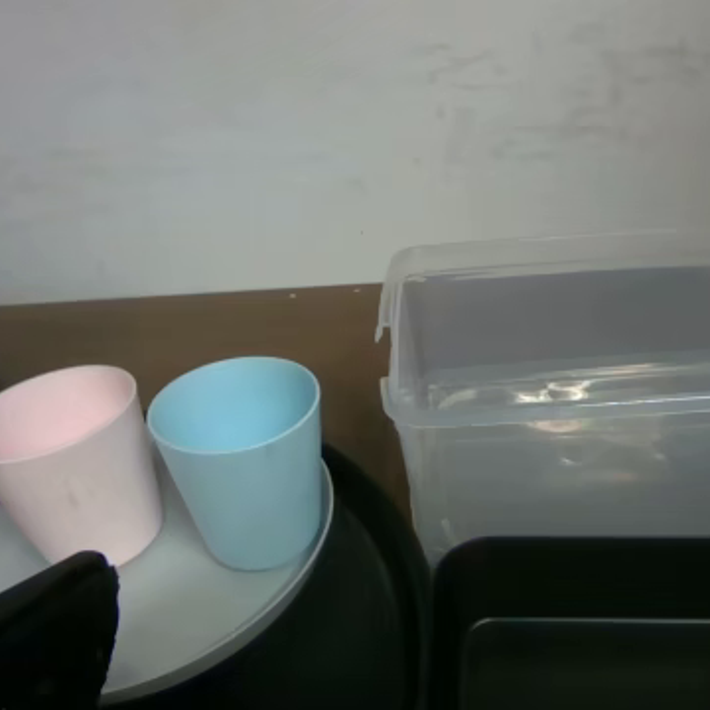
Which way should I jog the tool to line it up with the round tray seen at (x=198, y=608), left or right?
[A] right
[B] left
[B] left
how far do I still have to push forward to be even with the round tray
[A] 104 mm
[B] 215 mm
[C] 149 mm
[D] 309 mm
[C] 149 mm
